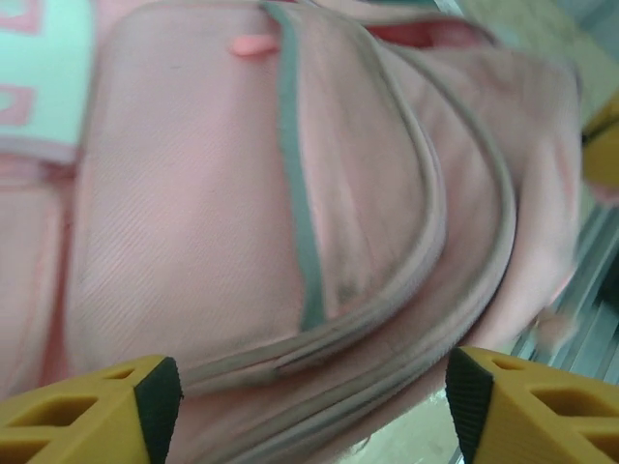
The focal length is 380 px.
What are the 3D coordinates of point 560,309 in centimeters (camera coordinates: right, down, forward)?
(22.2, 6.8, 32.7)

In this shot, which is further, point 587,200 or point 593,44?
point 593,44

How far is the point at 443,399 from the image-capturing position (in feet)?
0.872

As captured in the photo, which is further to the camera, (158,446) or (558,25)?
(558,25)

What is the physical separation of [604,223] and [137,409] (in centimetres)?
46.2

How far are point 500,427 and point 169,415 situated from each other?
0.072 metres

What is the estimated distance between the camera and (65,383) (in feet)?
0.248

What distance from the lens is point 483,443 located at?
7.7 centimetres

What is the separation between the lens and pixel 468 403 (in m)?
0.083

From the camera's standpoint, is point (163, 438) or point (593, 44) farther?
point (593, 44)

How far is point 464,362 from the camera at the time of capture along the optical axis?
8.4 cm

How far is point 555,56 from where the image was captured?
475 millimetres

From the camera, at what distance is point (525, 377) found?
7.3 centimetres

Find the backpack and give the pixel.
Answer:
[242, 193]

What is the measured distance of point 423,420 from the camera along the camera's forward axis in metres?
0.256

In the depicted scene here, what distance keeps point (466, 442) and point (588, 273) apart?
0.353 m

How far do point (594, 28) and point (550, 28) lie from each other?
114mm

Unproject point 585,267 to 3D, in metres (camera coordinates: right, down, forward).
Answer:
(0.264, 0.033, 0.354)
